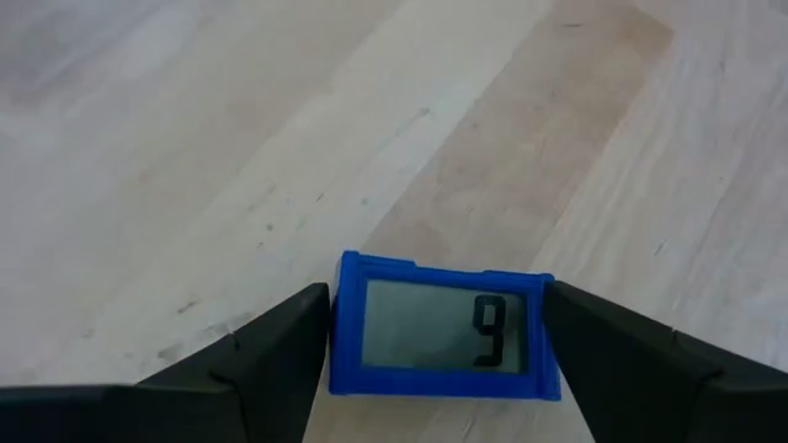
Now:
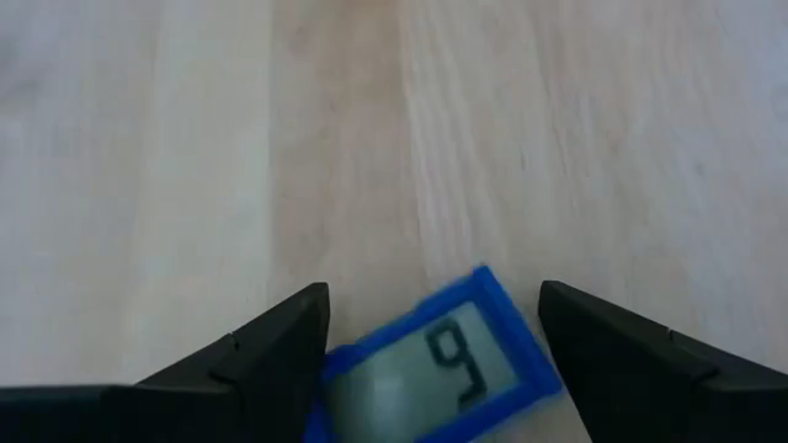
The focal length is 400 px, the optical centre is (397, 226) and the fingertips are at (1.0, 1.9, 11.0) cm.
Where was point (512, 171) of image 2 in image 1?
[647, 250]
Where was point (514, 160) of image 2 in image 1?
[655, 243]
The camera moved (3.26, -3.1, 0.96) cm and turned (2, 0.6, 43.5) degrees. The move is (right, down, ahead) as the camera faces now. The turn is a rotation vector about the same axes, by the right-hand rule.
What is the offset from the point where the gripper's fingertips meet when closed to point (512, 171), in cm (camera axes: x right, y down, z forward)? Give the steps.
Same point in image 1: (647, 250)
Lens distortion: small
Without the rotation = (647, 250) rotated by (-2, -0.6, -43.5) degrees = (594, 87)
Parallax in y = 87 − 171 = -84 px
Pixels from centre = 87 − 226 = -139 px
Depth = (focal length × move down − pixels from centre × move ahead) / parallax = (400 × (-3.1) − (-139) × 0.96) / (-84) = (-1240 − (-133.44)) / (-84) = -1106.56 / (-84) = 13.2 cm
Right of the camera = (x − centre x) × depth / focal length = (512 − 397) × 13.2 / 400 = 3.8 cm
Down from the camera = (y − centre y) × depth / focal length = (171 − 226) × 13.2 / 400 = -1.8 cm
Offset = (right, down, depth) − fingertips = (3.8, -1.8, 13.2) − (1.0, 1.9, 11.0) = (2.8, -3.7, 2.2) cm
Between the fingers? no
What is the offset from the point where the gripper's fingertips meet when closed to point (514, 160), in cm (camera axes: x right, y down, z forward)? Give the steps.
Same point in image 1: (655, 243)
Lens distortion: small
Without the rotation = (655, 243) rotated by (-2, -0.6, -43.5) degrees = (595, 77)
Parallax in y = 77 − 160 = -83 px
Pixels from centre = 77 − 226 = -149 px
Depth = (focal length × move down − pixels from centre × move ahead) / parallax = (400 × (-3.1) − (-149) × 0.96) / (-83) = (-1240 − (-143.04)) / (-83) = -1096.96 / (-83) = 13.2 cm
Right of the camera = (x − centre x) × depth / focal length = (514 − 397) × 13.2 / 400 = 3.9 cm
Down from the camera = (y − centre y) × depth / focal length = (160 − 226) × 13.2 / 400 = -2.2 cm
Offset = (right, down, depth) − fingertips = (3.9, -2.2, 13.2) − (1.0, 1.9, 11.0) = (2.9, -4.1, 2.2) cm
Between the fingers? no
